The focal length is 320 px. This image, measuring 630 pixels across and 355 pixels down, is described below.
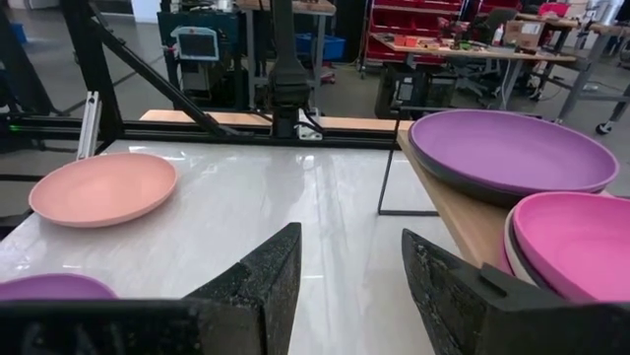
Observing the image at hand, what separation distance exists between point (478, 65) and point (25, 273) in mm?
3963

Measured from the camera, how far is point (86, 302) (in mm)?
37

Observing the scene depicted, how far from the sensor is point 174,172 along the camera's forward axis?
524mm

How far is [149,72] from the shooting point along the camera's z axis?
23.23 inches

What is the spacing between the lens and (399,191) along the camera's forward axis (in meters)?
0.56

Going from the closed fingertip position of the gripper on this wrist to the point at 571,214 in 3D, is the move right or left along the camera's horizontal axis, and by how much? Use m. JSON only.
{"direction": "right", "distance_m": 0.179}

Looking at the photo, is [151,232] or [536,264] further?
[151,232]

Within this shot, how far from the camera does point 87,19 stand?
537mm

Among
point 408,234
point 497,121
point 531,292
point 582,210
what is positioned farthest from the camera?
point 497,121

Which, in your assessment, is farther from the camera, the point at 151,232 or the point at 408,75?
the point at 408,75

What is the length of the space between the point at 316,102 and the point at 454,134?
2934 millimetres

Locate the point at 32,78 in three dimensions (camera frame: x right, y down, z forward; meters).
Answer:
(-2.261, -0.803, 2.518)

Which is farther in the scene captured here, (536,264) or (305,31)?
(305,31)

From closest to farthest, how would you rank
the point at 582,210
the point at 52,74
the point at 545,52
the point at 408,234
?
the point at 408,234, the point at 582,210, the point at 545,52, the point at 52,74

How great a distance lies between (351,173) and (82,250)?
1.428 feet

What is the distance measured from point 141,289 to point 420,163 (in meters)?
0.35

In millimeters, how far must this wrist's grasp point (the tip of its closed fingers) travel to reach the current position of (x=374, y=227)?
388

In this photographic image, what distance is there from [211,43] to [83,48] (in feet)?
6.52

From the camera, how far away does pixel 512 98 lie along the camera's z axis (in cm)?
360.6

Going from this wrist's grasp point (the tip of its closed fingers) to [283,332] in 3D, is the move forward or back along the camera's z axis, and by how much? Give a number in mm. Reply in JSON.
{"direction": "back", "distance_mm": 30}

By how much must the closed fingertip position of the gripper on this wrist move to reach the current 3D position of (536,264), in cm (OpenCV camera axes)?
(11.1, 2.8, 6.4)

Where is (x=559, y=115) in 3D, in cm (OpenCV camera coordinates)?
(240.5, -62.4, 311.6)

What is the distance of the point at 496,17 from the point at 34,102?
416.3 cm

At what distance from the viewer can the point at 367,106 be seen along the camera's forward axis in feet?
10.54

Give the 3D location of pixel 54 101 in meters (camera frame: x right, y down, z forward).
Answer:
(-2.362, -0.704, 2.846)

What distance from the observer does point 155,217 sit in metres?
0.47

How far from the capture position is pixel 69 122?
0.67 meters
